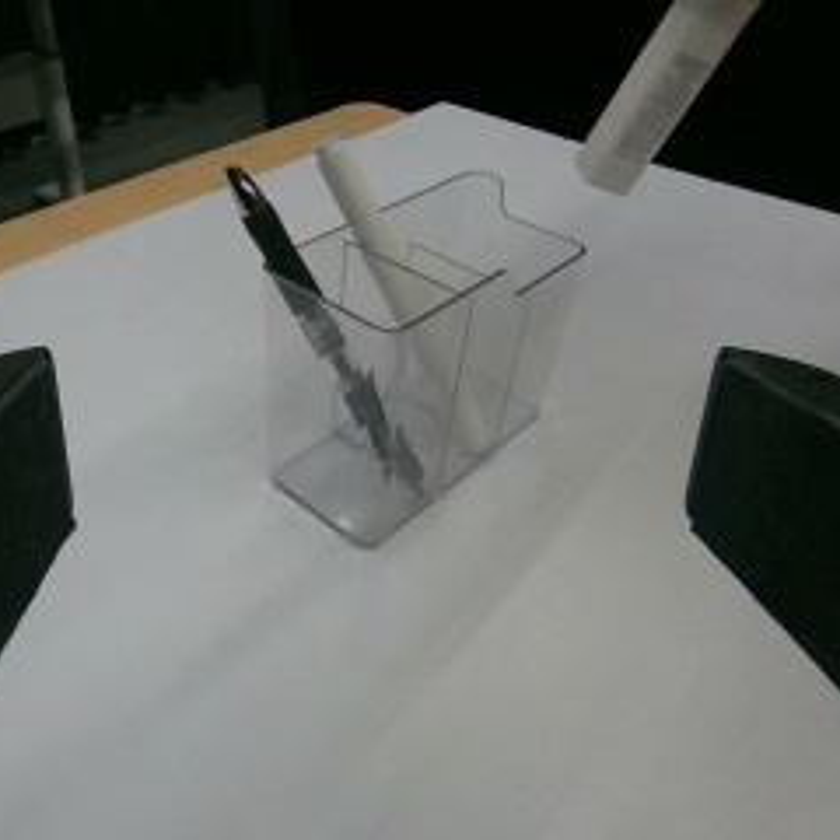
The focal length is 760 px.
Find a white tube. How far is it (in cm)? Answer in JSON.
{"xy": [673, 71], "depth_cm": 25.4}
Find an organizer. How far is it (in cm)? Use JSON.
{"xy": [453, 341], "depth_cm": 25.8}
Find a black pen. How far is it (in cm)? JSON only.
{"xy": [393, 456], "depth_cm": 26.8}
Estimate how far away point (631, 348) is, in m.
0.408
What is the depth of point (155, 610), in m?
0.273
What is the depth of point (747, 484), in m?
0.089
